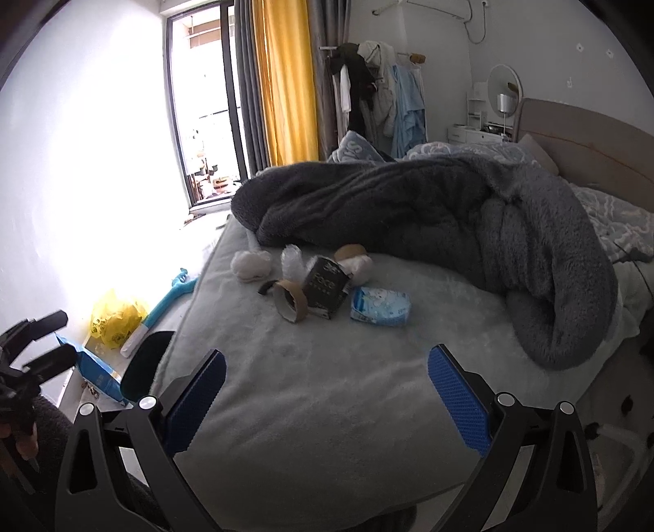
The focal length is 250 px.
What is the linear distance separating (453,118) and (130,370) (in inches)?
116.25

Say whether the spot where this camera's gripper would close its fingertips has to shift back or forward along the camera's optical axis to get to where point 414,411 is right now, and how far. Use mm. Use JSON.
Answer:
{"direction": "forward", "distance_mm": 73}

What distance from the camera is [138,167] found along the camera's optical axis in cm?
131.8

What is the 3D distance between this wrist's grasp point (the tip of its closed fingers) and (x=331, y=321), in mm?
187

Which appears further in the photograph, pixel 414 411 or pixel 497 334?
pixel 497 334

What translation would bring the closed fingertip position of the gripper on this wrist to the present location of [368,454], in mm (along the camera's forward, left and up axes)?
(50, -35, -121)

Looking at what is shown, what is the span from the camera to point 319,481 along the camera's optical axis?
16.4cm

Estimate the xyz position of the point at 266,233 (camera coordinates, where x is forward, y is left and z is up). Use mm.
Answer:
(473, 116, 81)

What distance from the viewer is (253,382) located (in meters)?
0.24

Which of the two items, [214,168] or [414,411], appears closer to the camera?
[414,411]

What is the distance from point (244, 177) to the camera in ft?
7.51

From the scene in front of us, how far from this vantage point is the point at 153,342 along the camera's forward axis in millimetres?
534

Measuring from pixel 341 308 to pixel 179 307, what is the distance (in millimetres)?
1056

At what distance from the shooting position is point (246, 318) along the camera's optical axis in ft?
1.05

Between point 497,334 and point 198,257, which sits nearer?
point 497,334

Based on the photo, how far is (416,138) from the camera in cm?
184.2

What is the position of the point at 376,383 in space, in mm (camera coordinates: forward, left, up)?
(233, -50, -108)

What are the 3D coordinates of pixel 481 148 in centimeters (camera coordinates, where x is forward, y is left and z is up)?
(109.3, -87.8, 72.2)

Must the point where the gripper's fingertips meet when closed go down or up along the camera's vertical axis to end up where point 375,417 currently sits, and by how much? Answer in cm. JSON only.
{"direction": "down", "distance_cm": 9.4}

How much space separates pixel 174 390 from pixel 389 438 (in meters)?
0.19

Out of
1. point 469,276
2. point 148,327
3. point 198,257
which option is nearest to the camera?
point 469,276

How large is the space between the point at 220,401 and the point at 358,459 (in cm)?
14.8

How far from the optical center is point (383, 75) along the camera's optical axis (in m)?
1.52

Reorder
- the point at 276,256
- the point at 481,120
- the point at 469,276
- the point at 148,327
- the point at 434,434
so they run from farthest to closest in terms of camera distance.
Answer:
1. the point at 481,120
2. the point at 148,327
3. the point at 276,256
4. the point at 469,276
5. the point at 434,434

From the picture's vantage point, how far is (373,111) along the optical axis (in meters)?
1.75

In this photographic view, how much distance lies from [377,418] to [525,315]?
229 millimetres

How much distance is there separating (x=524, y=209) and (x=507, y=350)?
188 mm
